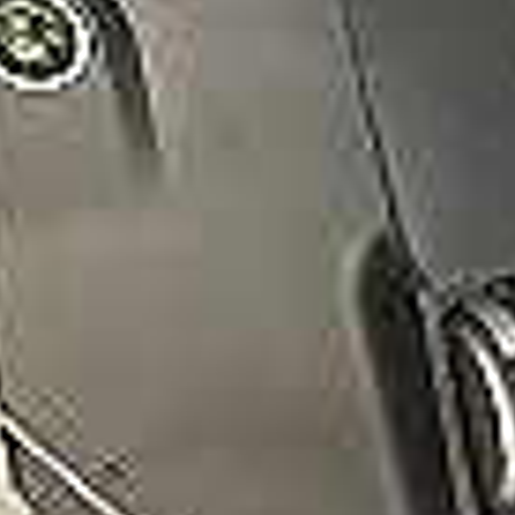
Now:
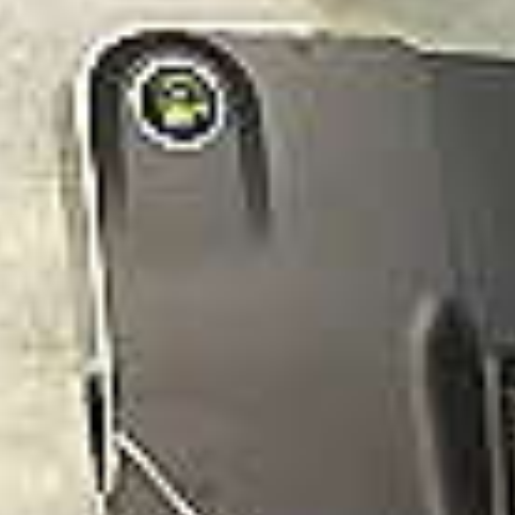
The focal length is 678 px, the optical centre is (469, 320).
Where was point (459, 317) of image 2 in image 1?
[394, 256]
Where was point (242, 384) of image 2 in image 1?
[145, 352]
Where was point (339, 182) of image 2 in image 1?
[237, 112]
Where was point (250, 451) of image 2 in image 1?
[162, 427]
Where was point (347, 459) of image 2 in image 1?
[277, 426]
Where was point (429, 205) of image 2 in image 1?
[347, 129]
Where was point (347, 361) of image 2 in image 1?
[266, 316]
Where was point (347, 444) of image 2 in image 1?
[275, 409]
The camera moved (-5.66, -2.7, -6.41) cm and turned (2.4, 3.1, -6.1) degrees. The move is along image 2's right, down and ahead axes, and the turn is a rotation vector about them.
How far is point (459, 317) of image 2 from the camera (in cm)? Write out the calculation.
Same point in image 1: (394, 256)
Lens distortion: small
Corrected for the turn = (394, 256) rotated by (-2.4, -3.1, 6.1) degrees = (363, 275)
Shift in x = 363 − 459 = -96 px
Pixels from centre = 363 − 469 = -106 px
Depth = (focal length × move right − pixels from centre × move ahead) / shift = (678 × (-5.66) − (-106) × (-6.41)) / (-96) = (-3837.48 − 679.46) / (-96) = -4516.94 / (-96) = 47.1 cm
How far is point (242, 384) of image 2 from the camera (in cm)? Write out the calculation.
Same point in image 1: (145, 352)
Lens distortion: small
Corrected for the turn = (145, 352) rotated by (-2.4, -3.1, 6.1) degrees = (95, 344)
Shift in x = 95 − 242 = -147 px
Pixels from centre = 95 − 469 = -374 px
Depth = (focal length × move right − pixels from centre × move ahead) / shift = (678 × (-5.66) − (-374) × (-6.41)) / (-147) = (-3837.48 − 2397.34) / (-147) = -6234.82 / (-147) = 42.4 cm
